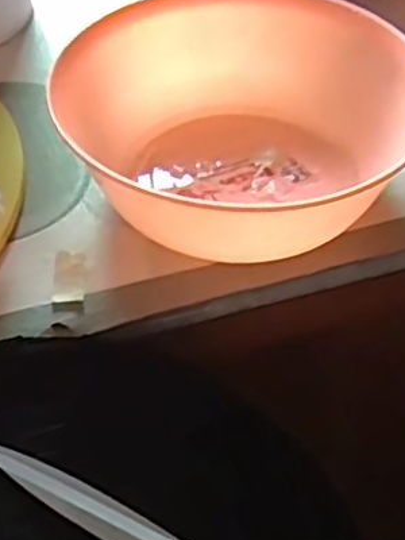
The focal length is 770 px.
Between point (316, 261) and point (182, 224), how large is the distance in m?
0.091

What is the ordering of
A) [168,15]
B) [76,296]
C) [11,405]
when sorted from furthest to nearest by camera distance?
[168,15]
[76,296]
[11,405]

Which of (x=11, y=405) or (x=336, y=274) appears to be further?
(x=336, y=274)

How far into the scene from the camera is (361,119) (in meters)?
0.558

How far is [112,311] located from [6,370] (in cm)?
8.7

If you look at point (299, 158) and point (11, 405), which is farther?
point (299, 158)

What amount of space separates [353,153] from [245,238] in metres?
0.121

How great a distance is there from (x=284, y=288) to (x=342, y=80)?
0.546 ft

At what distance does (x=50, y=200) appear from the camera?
1.818 feet

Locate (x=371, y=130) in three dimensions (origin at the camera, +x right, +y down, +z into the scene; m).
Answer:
(0.121, -0.099, 0.554)

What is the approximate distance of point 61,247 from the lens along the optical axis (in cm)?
51.0

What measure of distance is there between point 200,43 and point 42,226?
0.593 ft

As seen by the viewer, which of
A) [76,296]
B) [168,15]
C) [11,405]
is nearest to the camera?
[11,405]

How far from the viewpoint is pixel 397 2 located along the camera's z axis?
0.746 meters

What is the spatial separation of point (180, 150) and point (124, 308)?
0.144 meters

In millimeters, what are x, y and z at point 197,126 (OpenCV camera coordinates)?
(-4, -108, 583)

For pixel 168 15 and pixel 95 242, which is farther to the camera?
pixel 168 15

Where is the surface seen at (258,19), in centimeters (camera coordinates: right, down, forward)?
(4.1, -18.3, 57.3)

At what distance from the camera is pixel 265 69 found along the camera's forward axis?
580mm

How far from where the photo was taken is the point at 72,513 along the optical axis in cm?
39.7

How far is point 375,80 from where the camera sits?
0.547m

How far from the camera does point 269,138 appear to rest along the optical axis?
1.912 ft

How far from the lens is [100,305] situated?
486 mm
